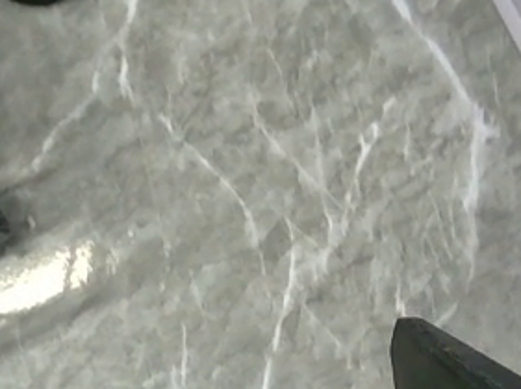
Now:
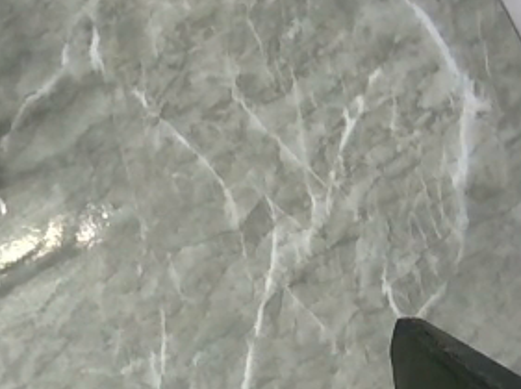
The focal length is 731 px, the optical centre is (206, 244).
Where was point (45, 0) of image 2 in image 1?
[78, 31]
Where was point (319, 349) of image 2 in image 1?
[335, 364]
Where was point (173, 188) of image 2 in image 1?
[196, 208]
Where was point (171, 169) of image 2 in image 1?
[194, 190]
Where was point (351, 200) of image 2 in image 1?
[366, 222]
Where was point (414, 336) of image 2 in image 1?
on the gripper
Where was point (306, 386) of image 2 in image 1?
out of view
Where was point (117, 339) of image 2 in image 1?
[140, 353]
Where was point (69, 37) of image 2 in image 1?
[100, 66]
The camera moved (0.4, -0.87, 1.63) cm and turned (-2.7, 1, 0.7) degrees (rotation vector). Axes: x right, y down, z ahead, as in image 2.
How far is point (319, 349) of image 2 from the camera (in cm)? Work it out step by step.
In image 1: (335, 364)
Lens distortion: small
With the camera's turn undone = (335, 364) rotated by (2.7, -1, -0.7) degrees = (322, 327)
Shift in y = 327 - 349 = -22 px
Pixels from centre = 327 - 244 = 83 px
Depth = (focal length · move down - pixels from centre · move ahead) / shift = (731 · (-0.87) - 83 · 1.63) / (-22) = (-635.97 - 135.29) / (-22) = -771.26 / (-22) = 35.1 cm
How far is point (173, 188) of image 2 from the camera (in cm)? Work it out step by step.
In image 1: (196, 208)
Lens distortion: small
With the camera's turn undone = (196, 208) rotated by (2.7, -1, -0.7) degrees = (183, 174)
Shift in y = 174 - 188 = -14 px
Pixels from centre = 174 - 244 = -70 px
Depth = (focal length · move down - pixels from centre · move ahead) / shift = (731 · (-0.87) - (-70) · 1.63) / (-14) = (-635.97 - (-114.1)) / (-14) = -521.87 / (-14) = 37.3 cm
